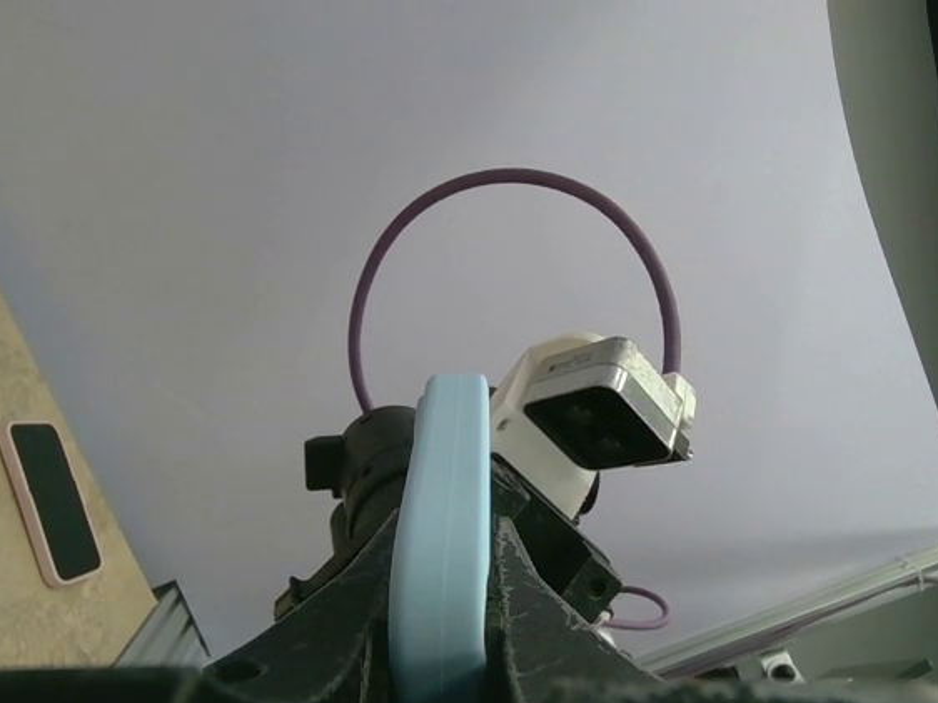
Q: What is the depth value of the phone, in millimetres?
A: 638
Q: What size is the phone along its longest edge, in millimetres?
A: 151
